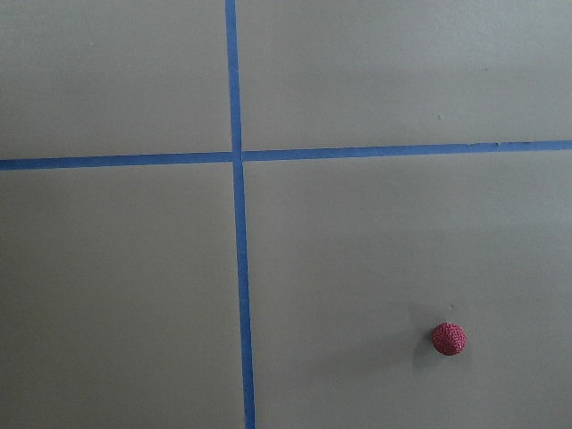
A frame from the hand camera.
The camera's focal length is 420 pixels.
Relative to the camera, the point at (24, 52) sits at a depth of 39.1 cm.
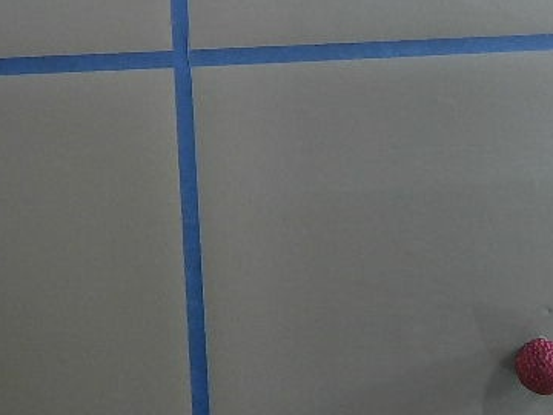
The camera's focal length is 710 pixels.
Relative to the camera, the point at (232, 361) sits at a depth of 41.2 cm.
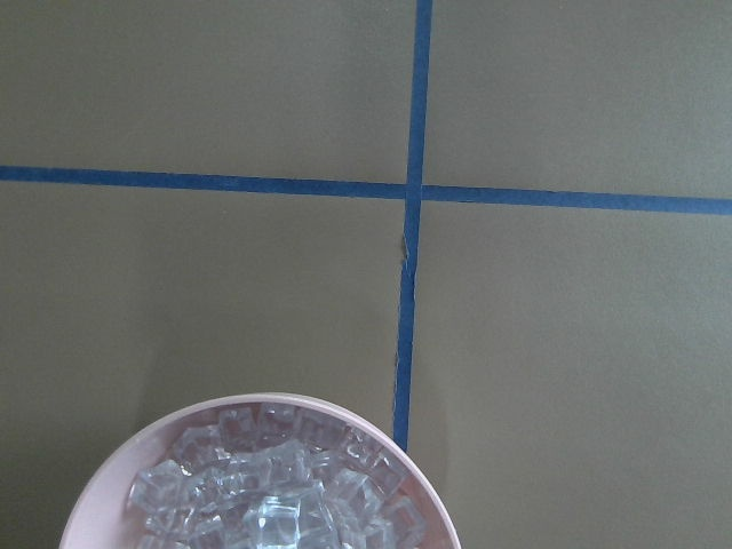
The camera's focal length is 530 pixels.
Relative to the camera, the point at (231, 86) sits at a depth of 35.2 cm.
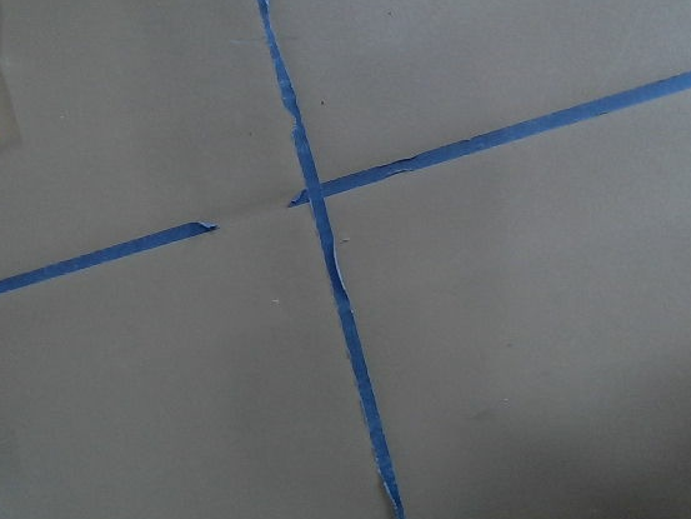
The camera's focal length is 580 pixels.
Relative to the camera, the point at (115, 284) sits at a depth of 41.4 cm.
